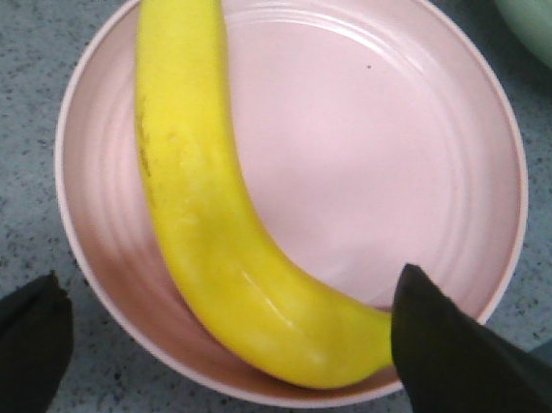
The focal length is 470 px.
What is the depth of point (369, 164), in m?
0.224
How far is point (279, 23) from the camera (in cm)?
23.1
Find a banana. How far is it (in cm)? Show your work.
Pixel: (196, 193)
Opposite edges: (137, 30), (331, 388)
Size in pixels = √((331 - 137)² + (388 - 30)²) = 407 px
Physical size ≈ 15.7 cm
Distance from the camera = focal length × physical size / size in pixels = 470 × 15.7 / 407 = 18.1 cm
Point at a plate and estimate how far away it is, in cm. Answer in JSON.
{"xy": [371, 164], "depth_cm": 22.4}
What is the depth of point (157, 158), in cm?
17.3
